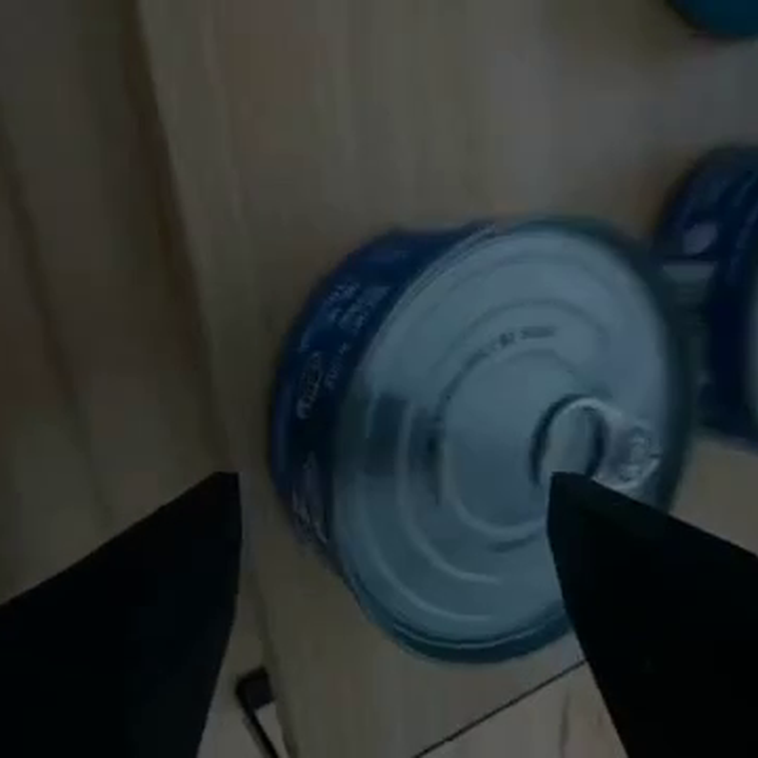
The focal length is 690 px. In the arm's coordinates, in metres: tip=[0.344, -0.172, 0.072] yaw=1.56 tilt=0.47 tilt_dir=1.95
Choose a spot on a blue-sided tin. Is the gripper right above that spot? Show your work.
Blue-sided tin: at (483, 430)
Where the gripper would land: (377, 487)
Offset right in the picture: about 0.022 m
Offset up in the picture: about 0.007 m
Picture right, in the arm's axes = (cos(yaw), sin(yaw)) = (cos(1.56), sin(1.56)) = (0.011, 1.000)
Picture up, in the arm's axes = (-sin(yaw), cos(yaw)) = (-1.000, 0.011)
Move = offset right * picture right + offset up * picture up = 0.022 * (0.011, 1.000) + 0.007 * (-1.000, 0.011) = (-0.007, 0.022) m
Target = tip + move = (0.344, -0.172) + (-0.007, 0.022) = (0.337, -0.150) m
Distance to move = sqrt((-0.007)^2 + 0.022^2) = 0.023 m
Lined up (within 0.02 m)? 0.023 >= 0.02, so no
